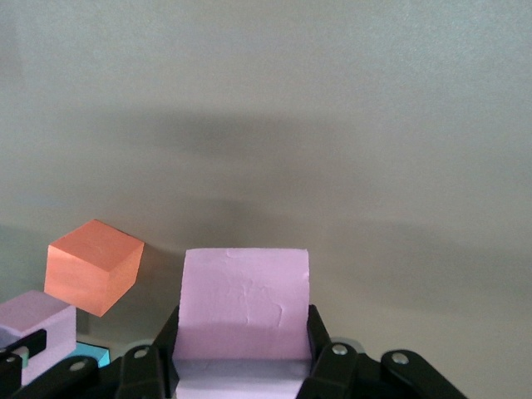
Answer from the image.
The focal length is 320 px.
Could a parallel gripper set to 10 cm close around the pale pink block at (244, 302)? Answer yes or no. yes
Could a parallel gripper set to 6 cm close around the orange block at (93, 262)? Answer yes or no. no
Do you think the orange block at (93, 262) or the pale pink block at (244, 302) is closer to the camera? the pale pink block
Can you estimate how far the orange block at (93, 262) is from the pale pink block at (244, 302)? 21 cm
